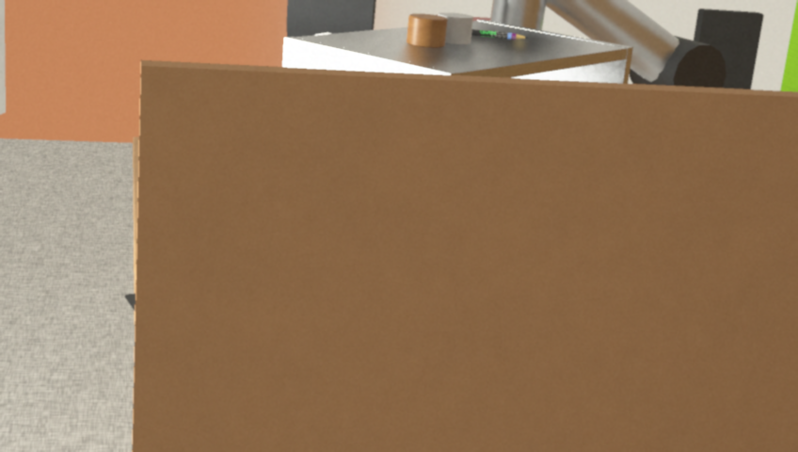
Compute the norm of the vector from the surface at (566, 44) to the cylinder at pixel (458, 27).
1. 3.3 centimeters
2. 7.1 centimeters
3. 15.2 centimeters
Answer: 3.
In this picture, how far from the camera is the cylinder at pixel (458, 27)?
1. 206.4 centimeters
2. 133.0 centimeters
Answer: 2.
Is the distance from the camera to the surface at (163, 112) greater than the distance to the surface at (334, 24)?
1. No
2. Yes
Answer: 1.
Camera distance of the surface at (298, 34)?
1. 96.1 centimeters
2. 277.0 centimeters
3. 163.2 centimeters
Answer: 3.
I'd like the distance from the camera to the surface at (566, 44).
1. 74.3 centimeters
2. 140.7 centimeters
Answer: 2.
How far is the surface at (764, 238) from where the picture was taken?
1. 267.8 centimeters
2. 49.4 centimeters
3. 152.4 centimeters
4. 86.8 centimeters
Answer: 4.
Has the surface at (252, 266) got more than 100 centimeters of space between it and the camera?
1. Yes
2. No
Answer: 2.
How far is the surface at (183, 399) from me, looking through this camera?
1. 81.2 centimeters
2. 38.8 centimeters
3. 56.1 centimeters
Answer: 1.
